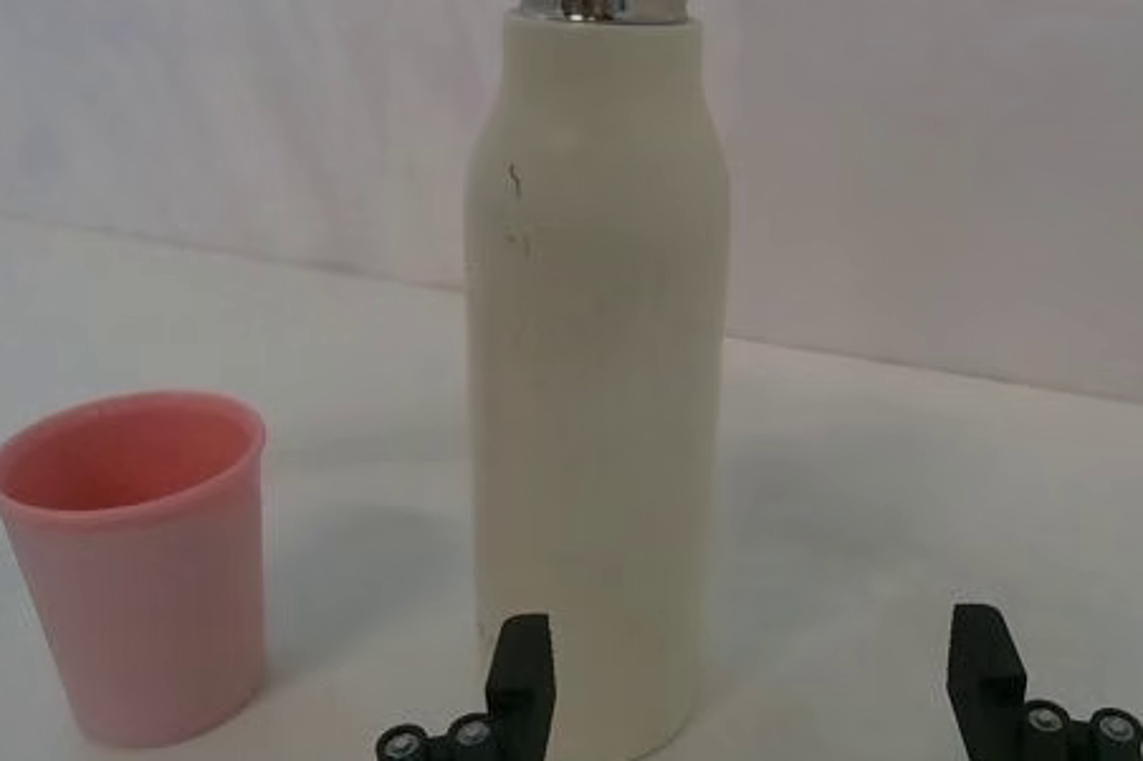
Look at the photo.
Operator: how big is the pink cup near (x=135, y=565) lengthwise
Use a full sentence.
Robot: Measured end to end, the pink cup near (x=135, y=565) is approximately 10.0 centimeters.
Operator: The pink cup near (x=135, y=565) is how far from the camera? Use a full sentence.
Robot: In camera coordinates, the pink cup near (x=135, y=565) has a depth of 25.0 centimeters.
